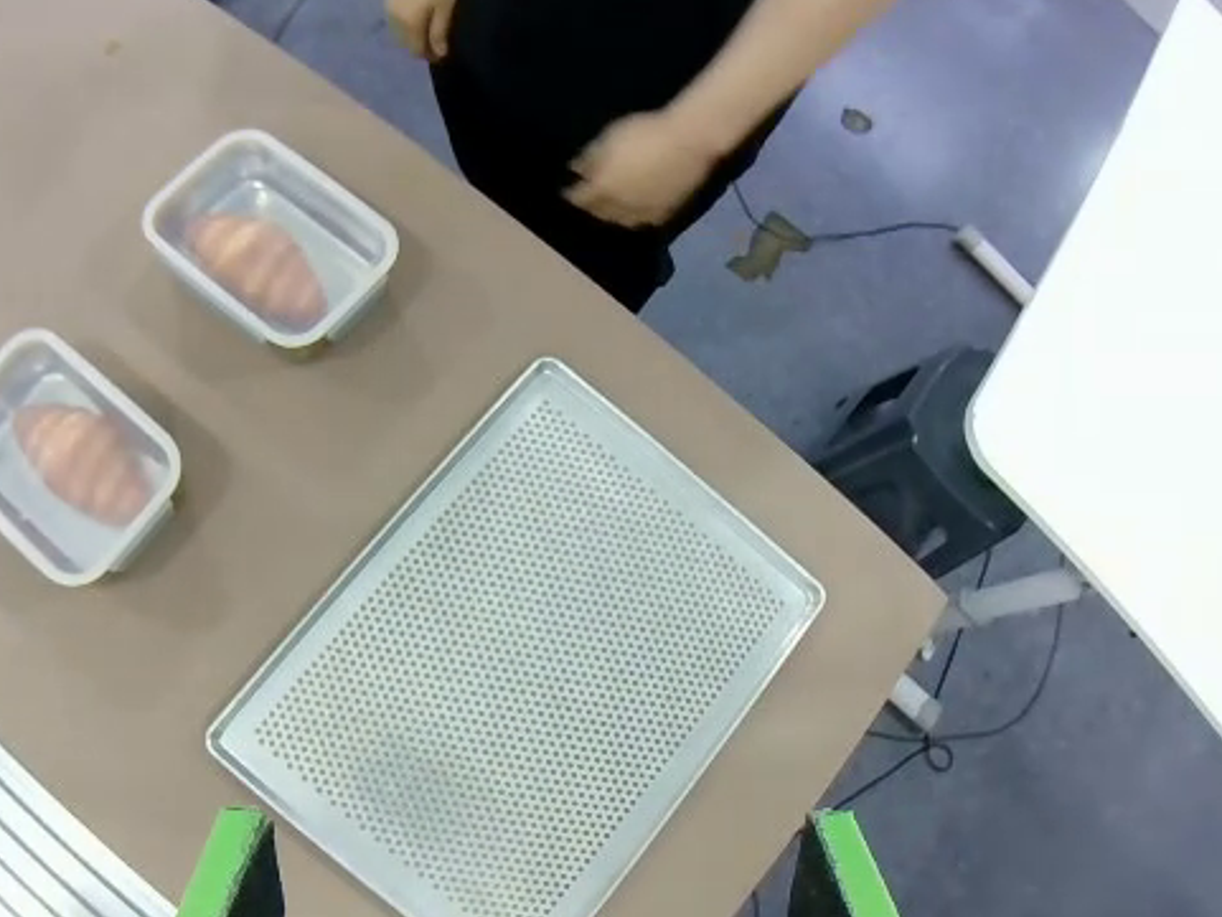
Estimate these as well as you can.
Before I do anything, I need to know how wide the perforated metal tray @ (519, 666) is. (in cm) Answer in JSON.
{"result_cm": 41.2}
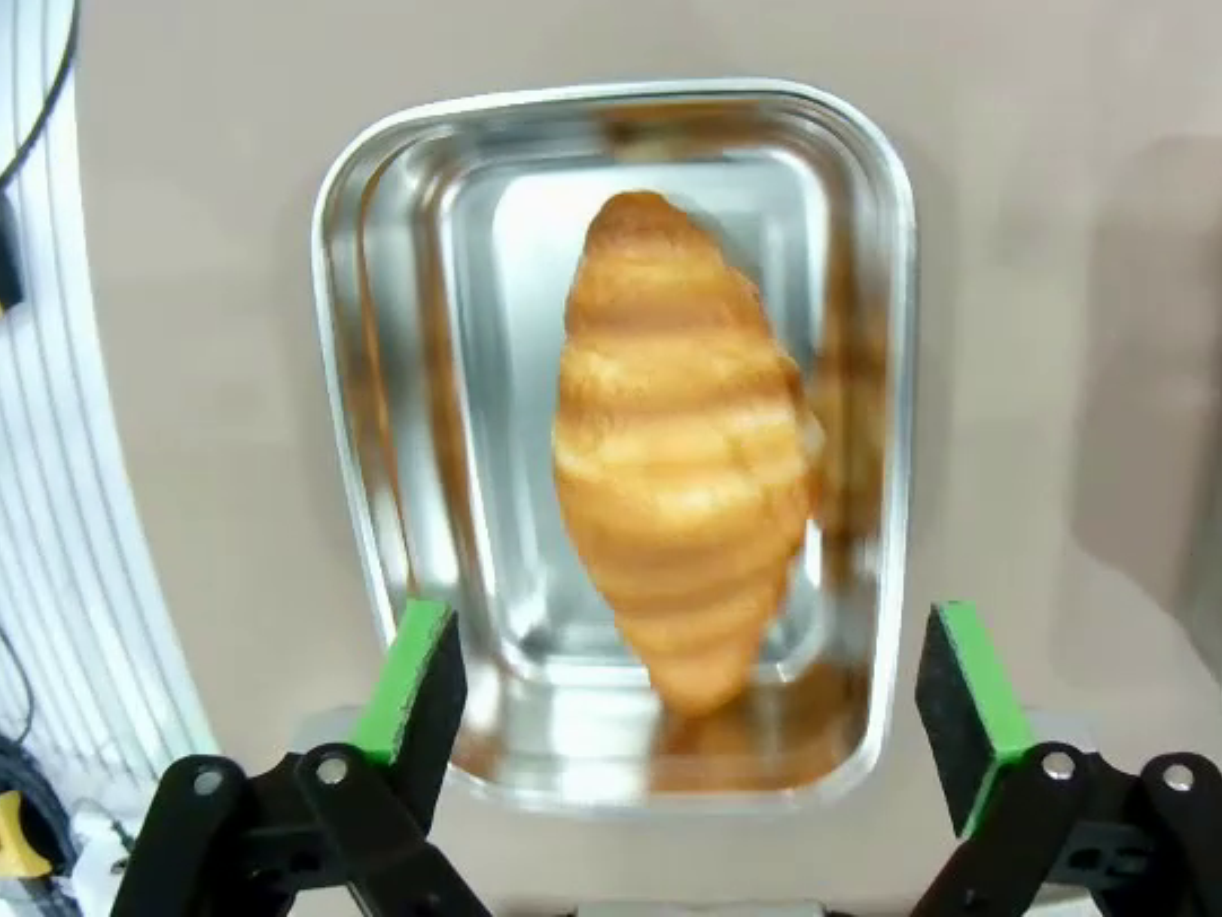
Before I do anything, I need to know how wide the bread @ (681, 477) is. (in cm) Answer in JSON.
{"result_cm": 6.6}
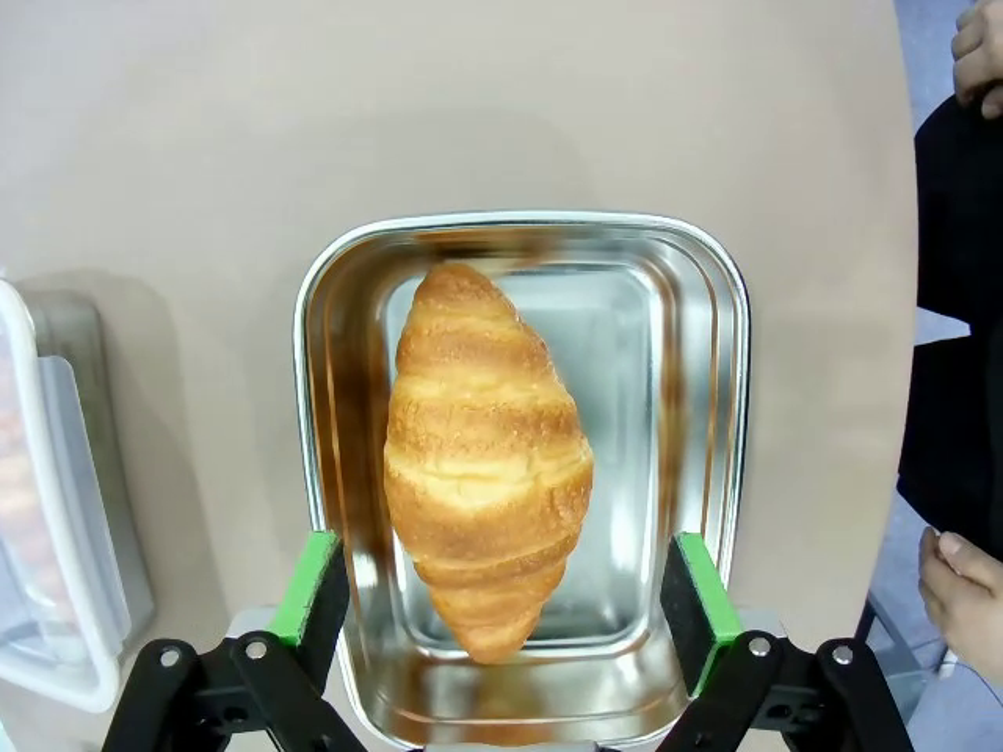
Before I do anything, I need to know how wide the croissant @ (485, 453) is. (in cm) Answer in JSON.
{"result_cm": 6.6}
